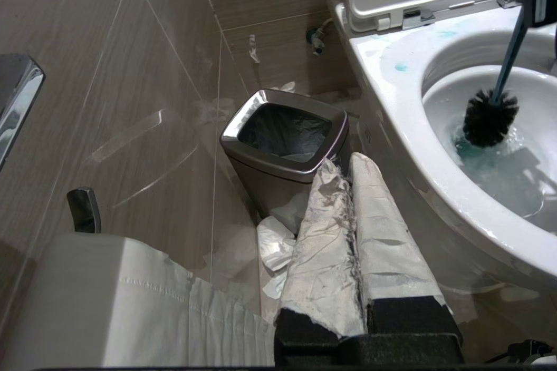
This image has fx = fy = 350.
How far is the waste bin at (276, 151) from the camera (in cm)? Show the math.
Physical size ≈ 23.7 cm
Opposite edges: (251, 198), (305, 97)
Size in the image = √((305 − 251)² + (198 − 97)²) = 115 px
Depth = focal length × physical size / size in the image = 350 × 23.7 / 115 = 72.1 cm
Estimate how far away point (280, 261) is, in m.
0.740
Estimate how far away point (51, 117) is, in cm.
26.4
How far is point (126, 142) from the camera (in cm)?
35.2
